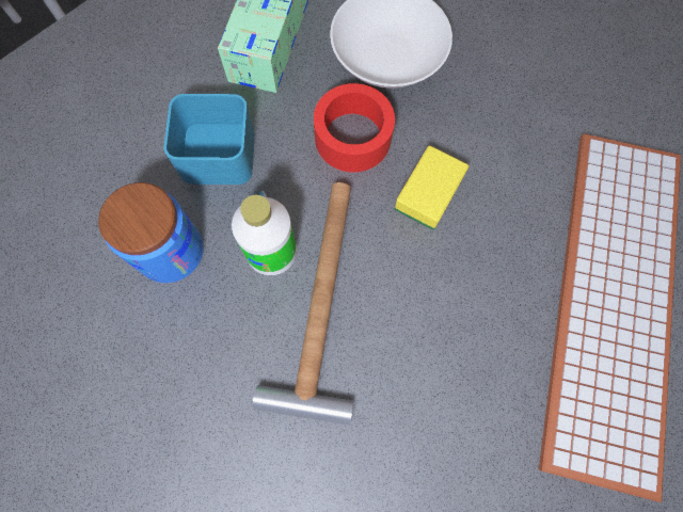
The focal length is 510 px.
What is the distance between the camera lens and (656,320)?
61.4cm

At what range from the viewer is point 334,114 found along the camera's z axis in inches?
27.44

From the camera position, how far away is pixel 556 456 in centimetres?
56.4

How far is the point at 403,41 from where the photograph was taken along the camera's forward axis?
74.5 centimetres

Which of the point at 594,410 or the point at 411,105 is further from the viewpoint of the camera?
the point at 411,105

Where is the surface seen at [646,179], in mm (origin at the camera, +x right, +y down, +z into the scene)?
(396, -99, 669)

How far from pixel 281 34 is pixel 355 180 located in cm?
21.4

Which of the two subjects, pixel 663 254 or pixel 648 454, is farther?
pixel 663 254

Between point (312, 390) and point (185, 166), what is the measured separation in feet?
1.016

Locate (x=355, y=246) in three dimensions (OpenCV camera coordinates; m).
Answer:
(0.018, -0.012, 0.653)

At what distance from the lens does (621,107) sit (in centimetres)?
72.0

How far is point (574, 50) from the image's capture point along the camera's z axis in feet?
2.455

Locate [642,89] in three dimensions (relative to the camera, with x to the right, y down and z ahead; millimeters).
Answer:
(427, -237, 729)

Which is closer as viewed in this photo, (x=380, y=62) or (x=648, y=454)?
(x=648, y=454)

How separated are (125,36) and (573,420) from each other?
0.782 metres

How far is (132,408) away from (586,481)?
0.511m

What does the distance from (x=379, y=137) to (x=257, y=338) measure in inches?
11.45

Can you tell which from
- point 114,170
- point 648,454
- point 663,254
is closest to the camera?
point 648,454

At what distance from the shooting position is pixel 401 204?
25.26 inches

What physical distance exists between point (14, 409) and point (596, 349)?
0.674m

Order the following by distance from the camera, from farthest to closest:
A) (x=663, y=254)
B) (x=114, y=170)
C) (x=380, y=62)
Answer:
(x=380, y=62) > (x=114, y=170) > (x=663, y=254)

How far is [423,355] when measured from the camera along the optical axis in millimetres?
612

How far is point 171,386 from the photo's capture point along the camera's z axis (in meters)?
0.598
